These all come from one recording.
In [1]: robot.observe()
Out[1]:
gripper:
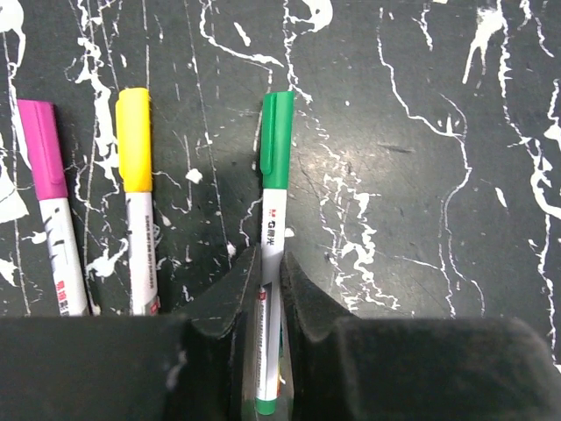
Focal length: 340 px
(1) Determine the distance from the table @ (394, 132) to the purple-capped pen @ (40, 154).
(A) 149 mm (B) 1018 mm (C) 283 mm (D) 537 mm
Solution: A
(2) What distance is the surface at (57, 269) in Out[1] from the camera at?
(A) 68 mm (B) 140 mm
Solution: B
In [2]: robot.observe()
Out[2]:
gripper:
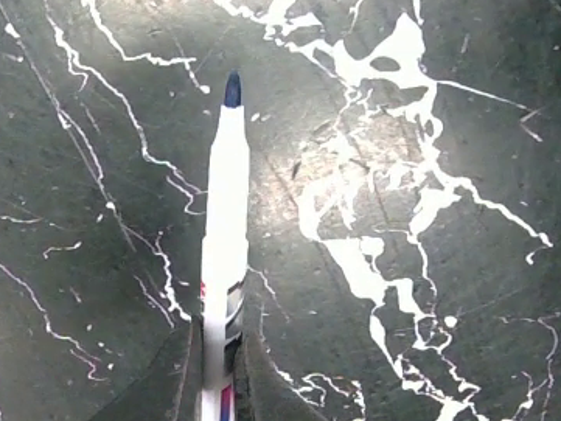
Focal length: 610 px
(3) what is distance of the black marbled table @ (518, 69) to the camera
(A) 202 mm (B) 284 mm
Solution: A
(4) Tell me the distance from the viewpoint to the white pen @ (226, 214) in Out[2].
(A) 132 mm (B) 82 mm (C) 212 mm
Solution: A
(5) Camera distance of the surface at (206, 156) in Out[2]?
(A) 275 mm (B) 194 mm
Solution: B
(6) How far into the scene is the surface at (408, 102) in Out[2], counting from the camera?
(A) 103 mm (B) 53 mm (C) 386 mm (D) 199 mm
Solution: D
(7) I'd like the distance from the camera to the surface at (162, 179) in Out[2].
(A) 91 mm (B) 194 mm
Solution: B
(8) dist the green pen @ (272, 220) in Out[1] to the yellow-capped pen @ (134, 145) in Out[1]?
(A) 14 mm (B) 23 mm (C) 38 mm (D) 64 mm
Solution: D
